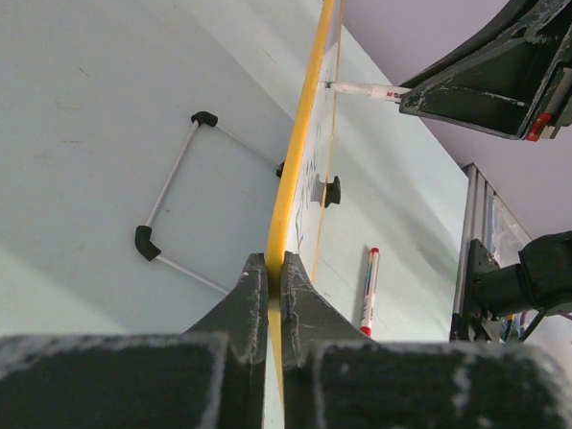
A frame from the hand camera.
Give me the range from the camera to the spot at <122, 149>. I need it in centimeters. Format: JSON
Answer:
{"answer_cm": 32.0}
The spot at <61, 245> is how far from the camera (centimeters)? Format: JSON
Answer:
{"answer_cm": 26.2}
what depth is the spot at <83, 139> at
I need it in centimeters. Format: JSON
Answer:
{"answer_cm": 30.2}
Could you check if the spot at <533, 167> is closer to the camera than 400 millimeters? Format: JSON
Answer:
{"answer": false}
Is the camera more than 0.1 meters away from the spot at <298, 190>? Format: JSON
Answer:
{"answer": true}
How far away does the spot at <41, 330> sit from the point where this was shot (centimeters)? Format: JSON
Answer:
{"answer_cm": 23.6}
